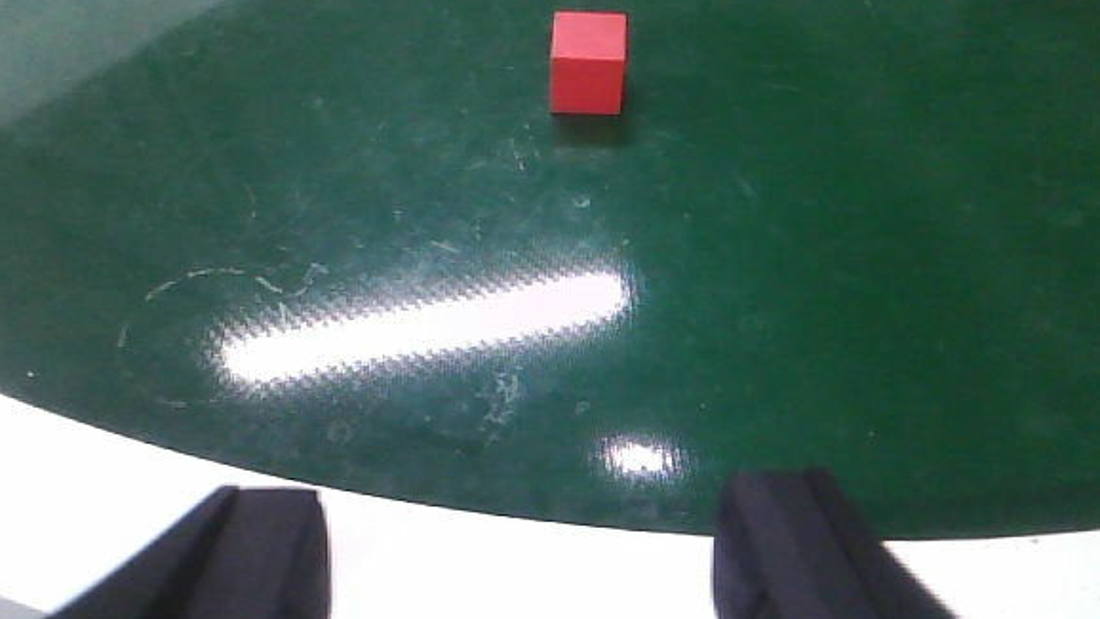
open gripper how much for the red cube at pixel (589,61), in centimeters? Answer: approximately 3.6 cm
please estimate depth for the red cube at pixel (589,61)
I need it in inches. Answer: approximately 17.8 in
